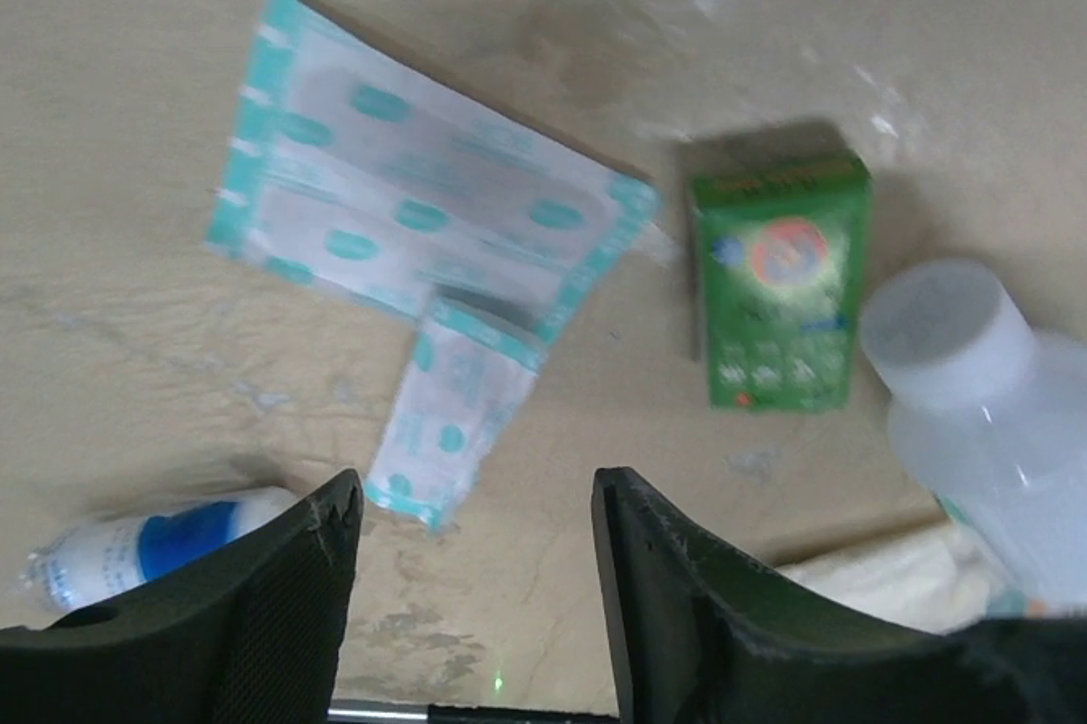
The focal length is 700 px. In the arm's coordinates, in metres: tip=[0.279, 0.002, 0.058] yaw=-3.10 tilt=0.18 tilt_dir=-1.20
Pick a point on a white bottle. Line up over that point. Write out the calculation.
White bottle: at (1010, 436)
Going straight down, the gripper lands at: (504, 374)
Error right in the image: about 0.109 m
Error up in the image: about 0.011 m (as if seen from straight overhead; perspective puts the point's pixel below the landing spot)
Image right, in the arm's axes = (cos(yaw), sin(yaw)) = (cos(-3.10), sin(-3.10)) = (-0.999, -0.042)
Image up, in the arm's axes = (-sin(yaw), cos(yaw)) = (0.042, -0.999)
Move = error right * image right + error up * image up = 0.109 * (-0.999, -0.042) + 0.011 * (0.042, -0.999) = (-0.108, -0.016) m
New position = tip + move = (0.279, 0.002) + (-0.108, -0.016) = (0.171, -0.014) m
Length of the move = sqrt((-0.108)^2 + (-0.016)^2) = 0.109 m
Lined up before the move (within 0.02 m)? 0.109 >= 0.02, so no
